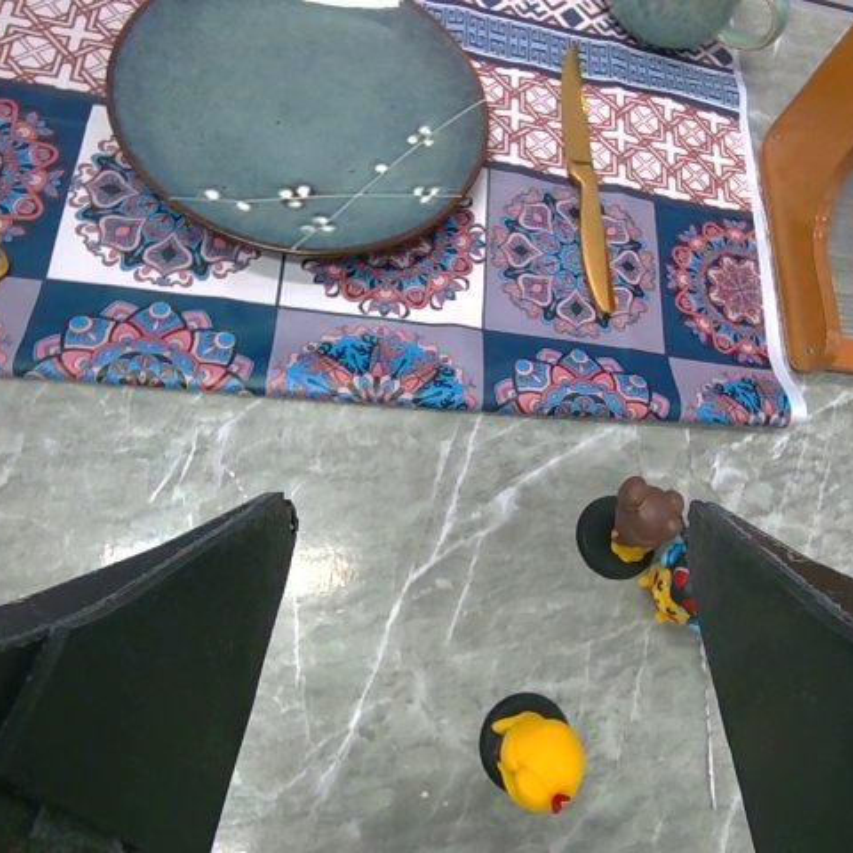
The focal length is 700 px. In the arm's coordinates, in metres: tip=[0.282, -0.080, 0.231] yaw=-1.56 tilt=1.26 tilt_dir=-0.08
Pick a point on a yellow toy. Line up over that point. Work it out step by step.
Yellow toy: at (532, 754)
Spot straight below the gripper: (392, 619)
Gap right in the image ≈ 0.057 m
Gap up in the image ≈ -0.059 m
Image right, in the arm's axes = (cos(yaw), sin(yaw)) = (cos(-1.56), sin(-1.56)) = (0.011, -1.000)
Image up, in the arm's axes = (-sin(yaw), cos(yaw)) = (1.000, 0.011)
Move = gap right * image right + gap up * image up = 0.057 * (0.011, -1.000) + (-0.059) * (1.000, 0.011) = (-0.058, -0.058) m
Target = tip + move = (0.282, -0.080) + (-0.058, -0.058) = (0.224, -0.138) m
Distance to move = sqrt((-0.058)^2 + (-0.058)^2) = 0.082 m
Lined up before the move (within 0.02 m)? 0.082 >= 0.02, so no
